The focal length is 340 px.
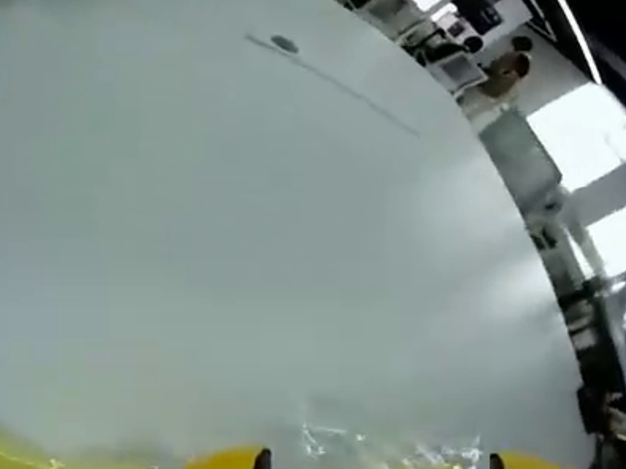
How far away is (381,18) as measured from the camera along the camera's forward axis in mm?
2135

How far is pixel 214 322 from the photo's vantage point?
14.9 centimetres

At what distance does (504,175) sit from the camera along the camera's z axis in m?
1.244

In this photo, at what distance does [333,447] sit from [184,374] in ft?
0.268

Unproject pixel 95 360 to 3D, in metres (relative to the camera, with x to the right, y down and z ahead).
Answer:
(-0.089, 0.043, 0.107)

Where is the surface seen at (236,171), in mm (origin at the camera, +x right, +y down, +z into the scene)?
(-49, -41, 211)

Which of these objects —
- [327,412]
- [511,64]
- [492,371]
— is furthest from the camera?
[511,64]

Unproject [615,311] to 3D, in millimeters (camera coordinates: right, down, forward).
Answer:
(750, 159, 572)

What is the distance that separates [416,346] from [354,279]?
2.62 inches

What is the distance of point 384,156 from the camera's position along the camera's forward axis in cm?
36.1

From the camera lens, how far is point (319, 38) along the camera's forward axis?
1.547ft

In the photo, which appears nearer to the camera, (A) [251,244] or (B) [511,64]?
(A) [251,244]

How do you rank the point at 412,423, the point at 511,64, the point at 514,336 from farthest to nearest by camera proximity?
the point at 511,64 > the point at 514,336 > the point at 412,423

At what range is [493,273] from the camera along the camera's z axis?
1.305ft

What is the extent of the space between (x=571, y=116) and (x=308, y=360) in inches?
225.20

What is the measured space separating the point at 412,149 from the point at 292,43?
221 millimetres

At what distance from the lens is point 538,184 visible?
49.04 inches

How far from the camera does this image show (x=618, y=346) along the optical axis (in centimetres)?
50.8

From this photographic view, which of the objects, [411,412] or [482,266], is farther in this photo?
[482,266]

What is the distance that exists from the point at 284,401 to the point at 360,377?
0.176 ft

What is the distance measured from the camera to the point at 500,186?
0.728 metres

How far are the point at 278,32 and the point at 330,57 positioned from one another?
92 millimetres

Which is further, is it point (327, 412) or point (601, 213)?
point (601, 213)
